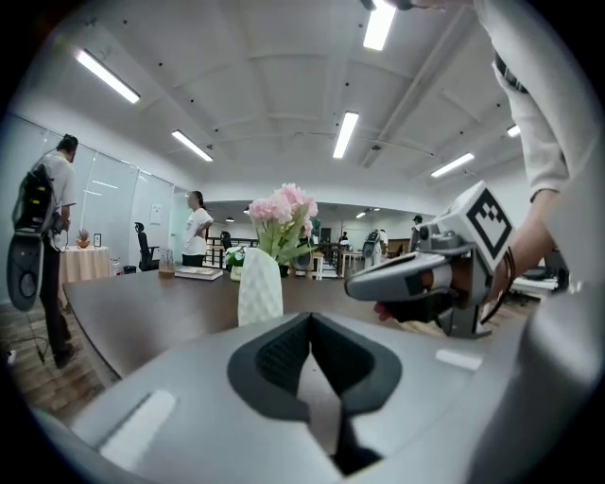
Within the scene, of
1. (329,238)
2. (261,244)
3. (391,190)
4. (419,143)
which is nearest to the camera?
(261,244)

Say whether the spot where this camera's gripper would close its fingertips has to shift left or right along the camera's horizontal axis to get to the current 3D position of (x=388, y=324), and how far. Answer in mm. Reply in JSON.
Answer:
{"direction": "right", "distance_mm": 216}

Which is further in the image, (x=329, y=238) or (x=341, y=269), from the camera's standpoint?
(x=329, y=238)

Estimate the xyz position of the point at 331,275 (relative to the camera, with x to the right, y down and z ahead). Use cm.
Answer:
(71.2, 92.9, 376.3)

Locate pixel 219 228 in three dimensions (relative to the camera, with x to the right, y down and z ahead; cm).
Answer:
(-349.5, -53.6, 533.2)

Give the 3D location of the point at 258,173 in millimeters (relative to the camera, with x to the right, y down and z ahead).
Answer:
(-1352, -1980, 3812)

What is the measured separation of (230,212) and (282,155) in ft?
10.11

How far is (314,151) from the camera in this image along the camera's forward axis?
142.96 inches

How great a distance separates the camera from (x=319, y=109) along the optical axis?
2289 mm

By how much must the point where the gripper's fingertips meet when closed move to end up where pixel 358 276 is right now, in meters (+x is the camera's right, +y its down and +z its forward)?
(0.047, -0.017, 0.029)

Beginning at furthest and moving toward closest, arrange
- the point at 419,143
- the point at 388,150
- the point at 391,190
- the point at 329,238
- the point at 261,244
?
the point at 329,238, the point at 391,190, the point at 388,150, the point at 419,143, the point at 261,244

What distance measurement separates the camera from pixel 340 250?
379.2cm

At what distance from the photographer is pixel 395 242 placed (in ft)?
17.22

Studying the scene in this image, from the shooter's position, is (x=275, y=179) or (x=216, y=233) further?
(x=216, y=233)

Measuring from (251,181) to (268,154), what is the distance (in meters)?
0.97

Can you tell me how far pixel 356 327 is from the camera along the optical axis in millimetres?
76

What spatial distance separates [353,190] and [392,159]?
59.58 inches

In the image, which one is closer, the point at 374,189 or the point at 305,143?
the point at 305,143

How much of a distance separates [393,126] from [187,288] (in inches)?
151.48

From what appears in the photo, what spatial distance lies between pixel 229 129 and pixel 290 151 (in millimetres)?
1751

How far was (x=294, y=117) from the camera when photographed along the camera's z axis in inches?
101.03

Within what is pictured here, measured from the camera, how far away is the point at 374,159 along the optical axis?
3353 millimetres

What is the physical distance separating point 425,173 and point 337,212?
10.635 ft

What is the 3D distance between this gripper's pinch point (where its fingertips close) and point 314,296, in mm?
484

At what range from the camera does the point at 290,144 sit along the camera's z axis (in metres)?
3.34

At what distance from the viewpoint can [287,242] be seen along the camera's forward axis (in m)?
0.24

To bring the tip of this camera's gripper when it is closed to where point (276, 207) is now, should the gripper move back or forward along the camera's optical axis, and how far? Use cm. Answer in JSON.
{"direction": "forward", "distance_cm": 8.8}
